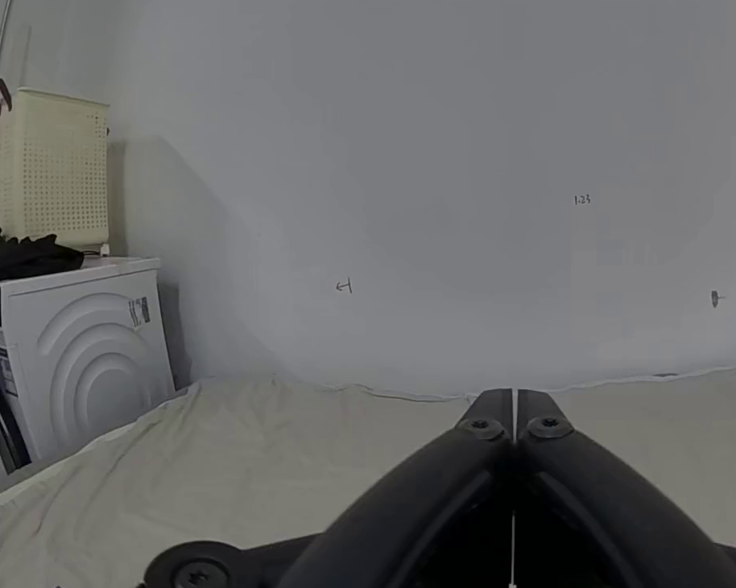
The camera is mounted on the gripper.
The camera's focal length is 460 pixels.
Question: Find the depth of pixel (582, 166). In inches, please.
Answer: 39.1 in or so.

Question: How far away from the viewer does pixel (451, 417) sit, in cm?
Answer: 98.7 cm or so.

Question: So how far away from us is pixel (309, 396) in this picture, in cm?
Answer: About 116.4 cm.

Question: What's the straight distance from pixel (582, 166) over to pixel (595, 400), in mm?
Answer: My estimate is 568 mm.

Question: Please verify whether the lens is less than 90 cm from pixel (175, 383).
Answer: No.

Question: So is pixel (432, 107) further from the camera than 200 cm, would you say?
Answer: No.

